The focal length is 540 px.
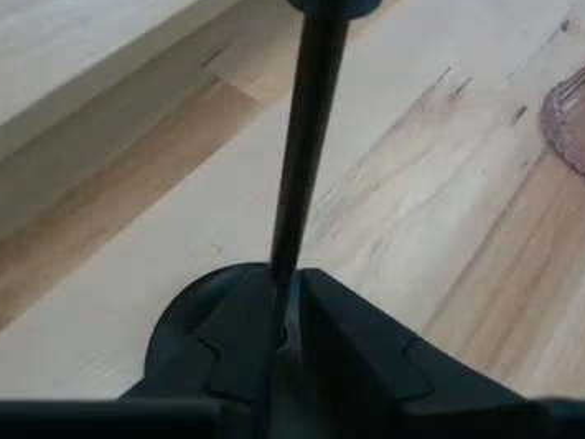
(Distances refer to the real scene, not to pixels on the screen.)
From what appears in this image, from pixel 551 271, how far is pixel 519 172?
0.147 ft

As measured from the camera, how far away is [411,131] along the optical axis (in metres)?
0.229

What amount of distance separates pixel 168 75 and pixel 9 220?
3.73 inches

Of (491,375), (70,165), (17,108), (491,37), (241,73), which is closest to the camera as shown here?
(17,108)

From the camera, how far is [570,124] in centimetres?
22.7

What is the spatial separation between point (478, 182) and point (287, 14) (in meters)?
0.126

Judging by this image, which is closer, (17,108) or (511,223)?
(17,108)

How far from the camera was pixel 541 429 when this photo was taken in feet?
0.122

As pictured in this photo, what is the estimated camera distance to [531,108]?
245mm

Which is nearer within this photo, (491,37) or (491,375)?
(491,375)

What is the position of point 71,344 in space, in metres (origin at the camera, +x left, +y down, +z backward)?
(0.069, 0.039, -0.162)

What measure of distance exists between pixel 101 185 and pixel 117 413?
17.4 centimetres

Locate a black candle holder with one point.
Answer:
[312, 149]

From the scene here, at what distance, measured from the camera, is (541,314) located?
188 millimetres

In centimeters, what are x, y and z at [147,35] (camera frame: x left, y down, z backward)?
(5.0, -6.3, -17.8)

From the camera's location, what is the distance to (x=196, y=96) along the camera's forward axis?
0.228 metres

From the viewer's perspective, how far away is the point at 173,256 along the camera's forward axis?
183mm

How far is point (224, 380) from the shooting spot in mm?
63
